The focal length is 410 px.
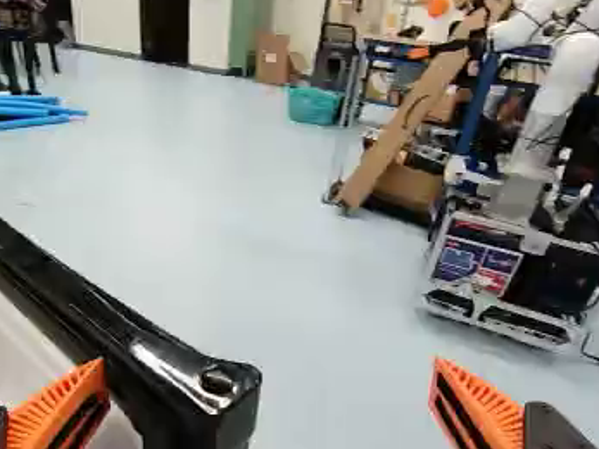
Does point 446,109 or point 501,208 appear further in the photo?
point 446,109

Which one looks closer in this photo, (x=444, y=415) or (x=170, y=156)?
(x=444, y=415)

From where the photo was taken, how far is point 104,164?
262.9 cm

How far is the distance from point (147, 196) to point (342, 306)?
1.312 m

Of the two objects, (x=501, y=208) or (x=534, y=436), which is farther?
(x=501, y=208)

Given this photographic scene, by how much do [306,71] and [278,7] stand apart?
1189 millimetres

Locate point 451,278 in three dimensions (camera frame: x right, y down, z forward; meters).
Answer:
(0.555, 0.205, 1.555)

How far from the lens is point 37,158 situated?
255.6cm

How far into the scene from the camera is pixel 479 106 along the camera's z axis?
6.798 feet

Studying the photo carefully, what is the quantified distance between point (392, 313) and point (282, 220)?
0.877m

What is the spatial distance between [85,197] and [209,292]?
3.498 feet

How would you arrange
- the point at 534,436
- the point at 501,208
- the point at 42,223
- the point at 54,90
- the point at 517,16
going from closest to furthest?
1. the point at 534,436
2. the point at 517,16
3. the point at 501,208
4. the point at 42,223
5. the point at 54,90

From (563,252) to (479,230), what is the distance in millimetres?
261

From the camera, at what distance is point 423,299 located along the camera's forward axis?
63.60 inches

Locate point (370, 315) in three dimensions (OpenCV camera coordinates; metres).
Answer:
(0.274, 0.355, 1.605)

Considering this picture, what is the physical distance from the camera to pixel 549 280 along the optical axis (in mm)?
1455

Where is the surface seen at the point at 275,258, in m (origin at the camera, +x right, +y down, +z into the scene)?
(-0.113, 0.158, 1.900)

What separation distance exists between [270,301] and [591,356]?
1207 mm

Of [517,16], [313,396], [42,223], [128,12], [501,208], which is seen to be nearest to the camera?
[313,396]

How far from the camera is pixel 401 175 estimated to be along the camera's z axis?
8.019ft

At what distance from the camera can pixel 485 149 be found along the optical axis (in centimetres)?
219.5

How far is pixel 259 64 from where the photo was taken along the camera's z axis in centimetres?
656.6

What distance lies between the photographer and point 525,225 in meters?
1.551
